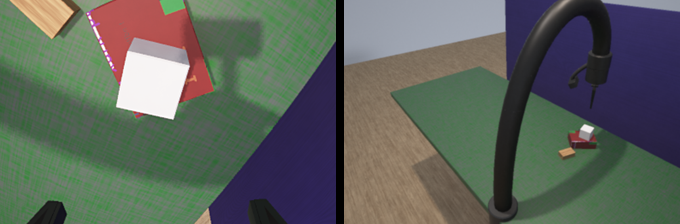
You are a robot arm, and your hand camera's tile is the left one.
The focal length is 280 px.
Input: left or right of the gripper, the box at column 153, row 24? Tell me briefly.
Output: Left, I think.
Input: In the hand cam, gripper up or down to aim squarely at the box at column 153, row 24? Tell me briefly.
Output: It's up.
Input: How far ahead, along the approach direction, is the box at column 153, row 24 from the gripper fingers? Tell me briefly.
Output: 14.9 cm ahead.
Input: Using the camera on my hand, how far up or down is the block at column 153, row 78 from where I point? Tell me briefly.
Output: Approximately 0.5 cm up.
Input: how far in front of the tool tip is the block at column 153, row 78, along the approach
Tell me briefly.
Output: 10.9 cm along the approach axis.
